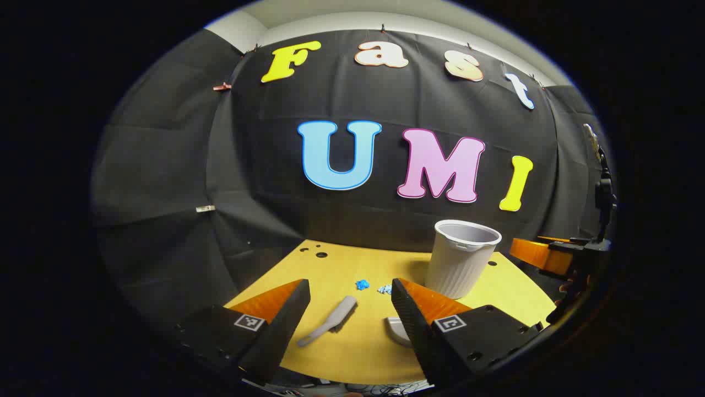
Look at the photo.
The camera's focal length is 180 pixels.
[request] Need to know if the point at x=265, y=192 is further from the camera than the bin @ x=460, y=258. Answer yes or no.
[reply] yes
[request] Relative to the camera, is the point at x=368, y=268 nearer than the point at x=256, y=313? Answer yes or no.
[reply] no
[request] Please tell me the depth of the point at x=461, y=187 as seen from the camera. Answer in inches.
[reply] 24.5 inches
[request] need distance the point at x=265, y=192 to the bin @ x=460, y=258
Answer in inches.
[reply] 31.8 inches
